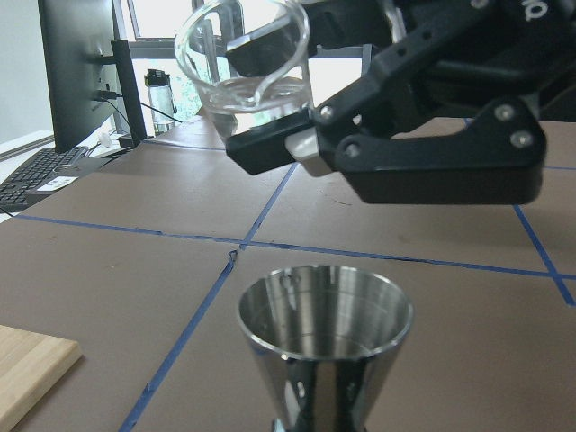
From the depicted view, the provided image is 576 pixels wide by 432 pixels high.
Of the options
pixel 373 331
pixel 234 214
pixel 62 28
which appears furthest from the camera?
pixel 62 28

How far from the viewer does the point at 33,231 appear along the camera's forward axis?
2.081 feet

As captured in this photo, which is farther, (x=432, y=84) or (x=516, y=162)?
(x=432, y=84)

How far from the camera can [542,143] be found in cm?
11.1

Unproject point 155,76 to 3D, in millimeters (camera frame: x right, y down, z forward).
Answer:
(-403, -428, 1265)

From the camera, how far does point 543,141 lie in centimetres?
11.1

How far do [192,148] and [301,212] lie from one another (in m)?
0.433

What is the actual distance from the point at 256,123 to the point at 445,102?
0.066 m

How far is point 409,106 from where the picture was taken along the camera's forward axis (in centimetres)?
13.9

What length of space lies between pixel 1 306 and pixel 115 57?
2.465 feet

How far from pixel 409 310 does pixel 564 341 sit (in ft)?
1.037

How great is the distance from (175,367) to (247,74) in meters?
0.320

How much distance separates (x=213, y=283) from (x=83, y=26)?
74.3cm

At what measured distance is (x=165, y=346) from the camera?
416 millimetres

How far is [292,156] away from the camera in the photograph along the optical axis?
0.158 metres

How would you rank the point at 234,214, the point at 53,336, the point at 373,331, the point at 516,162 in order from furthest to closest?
the point at 234,214, the point at 53,336, the point at 373,331, the point at 516,162

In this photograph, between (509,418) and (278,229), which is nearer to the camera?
(509,418)

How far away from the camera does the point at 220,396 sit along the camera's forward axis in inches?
14.25

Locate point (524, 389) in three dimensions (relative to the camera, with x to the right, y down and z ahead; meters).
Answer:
(0.205, 0.148, 0.362)

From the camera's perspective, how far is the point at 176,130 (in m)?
1.144

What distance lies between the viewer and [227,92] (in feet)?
0.503

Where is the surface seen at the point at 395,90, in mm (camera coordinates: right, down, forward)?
(34, -41, 134)

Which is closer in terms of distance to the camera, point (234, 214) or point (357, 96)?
point (357, 96)
